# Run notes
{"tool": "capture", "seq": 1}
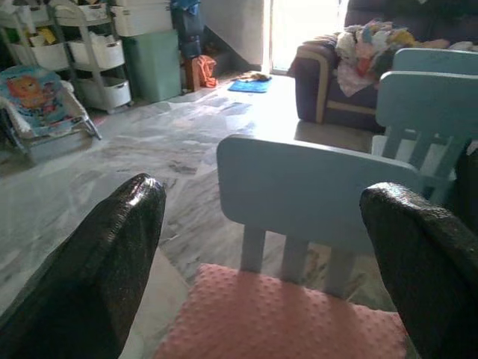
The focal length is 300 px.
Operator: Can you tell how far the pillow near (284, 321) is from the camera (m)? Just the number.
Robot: 0.549
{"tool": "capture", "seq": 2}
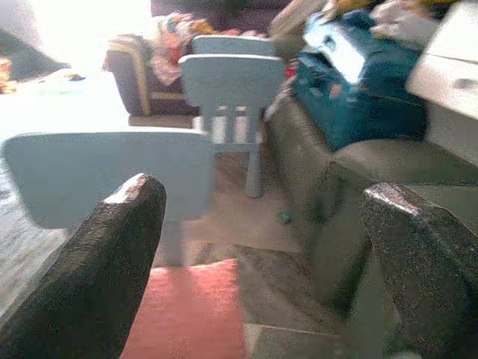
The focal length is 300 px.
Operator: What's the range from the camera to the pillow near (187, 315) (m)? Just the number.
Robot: 0.550
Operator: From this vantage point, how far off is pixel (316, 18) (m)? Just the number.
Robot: 1.147
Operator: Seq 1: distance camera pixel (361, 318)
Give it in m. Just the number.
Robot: 0.563
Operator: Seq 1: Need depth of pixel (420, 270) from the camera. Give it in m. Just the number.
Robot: 0.073
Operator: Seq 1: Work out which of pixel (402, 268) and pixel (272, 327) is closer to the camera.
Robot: pixel (402, 268)
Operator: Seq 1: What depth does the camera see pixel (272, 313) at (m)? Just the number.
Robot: 0.564
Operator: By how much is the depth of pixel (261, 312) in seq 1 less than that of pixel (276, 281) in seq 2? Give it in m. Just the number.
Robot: 0.501
